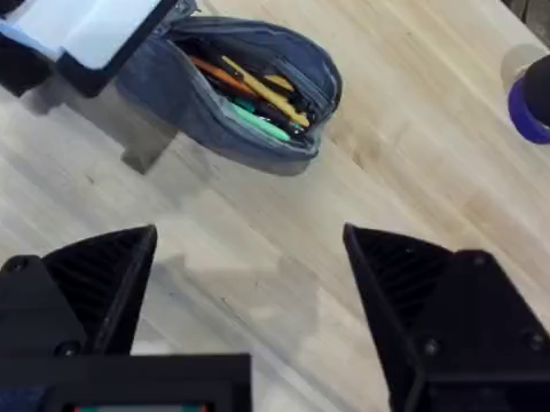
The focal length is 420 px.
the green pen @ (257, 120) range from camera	42 cm
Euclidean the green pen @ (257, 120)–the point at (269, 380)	27 cm
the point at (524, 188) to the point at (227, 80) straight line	41 cm
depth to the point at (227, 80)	42 cm
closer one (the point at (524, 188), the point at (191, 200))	the point at (191, 200)
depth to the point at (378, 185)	50 cm
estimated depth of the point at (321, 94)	44 cm
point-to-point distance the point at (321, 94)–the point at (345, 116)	7 cm
